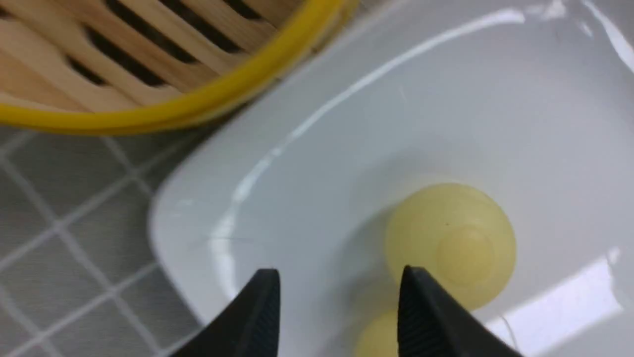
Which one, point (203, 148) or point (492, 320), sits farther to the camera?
point (492, 320)

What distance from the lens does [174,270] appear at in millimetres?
197

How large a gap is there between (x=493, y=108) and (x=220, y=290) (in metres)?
0.15

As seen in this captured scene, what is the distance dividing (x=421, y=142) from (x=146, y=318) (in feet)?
0.52

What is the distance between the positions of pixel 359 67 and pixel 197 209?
3.72 inches

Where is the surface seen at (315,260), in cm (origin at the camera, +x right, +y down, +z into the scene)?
(-0.2, 3.7, 21.6)

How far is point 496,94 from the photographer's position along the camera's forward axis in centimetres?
20.2

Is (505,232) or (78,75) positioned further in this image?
(505,232)

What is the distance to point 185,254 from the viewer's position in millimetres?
200

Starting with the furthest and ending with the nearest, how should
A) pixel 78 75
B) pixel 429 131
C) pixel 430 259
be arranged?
pixel 429 131
pixel 430 259
pixel 78 75

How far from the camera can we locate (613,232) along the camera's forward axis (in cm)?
21.8

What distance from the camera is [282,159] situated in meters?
0.20

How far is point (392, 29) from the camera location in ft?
0.62

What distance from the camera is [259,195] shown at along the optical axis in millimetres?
207

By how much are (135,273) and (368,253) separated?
114mm

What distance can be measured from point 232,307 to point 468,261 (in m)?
0.12

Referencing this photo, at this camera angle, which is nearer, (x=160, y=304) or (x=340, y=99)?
(x=340, y=99)

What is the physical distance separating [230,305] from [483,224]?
0.13 meters

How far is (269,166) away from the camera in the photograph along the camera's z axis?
204 mm

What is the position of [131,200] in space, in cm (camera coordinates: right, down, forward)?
(-8.9, 0.8, 21.1)

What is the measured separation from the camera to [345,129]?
0.20m

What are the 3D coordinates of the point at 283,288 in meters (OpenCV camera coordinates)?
(-0.018, 0.051, 0.218)

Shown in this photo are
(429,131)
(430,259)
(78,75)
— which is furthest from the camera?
(429,131)
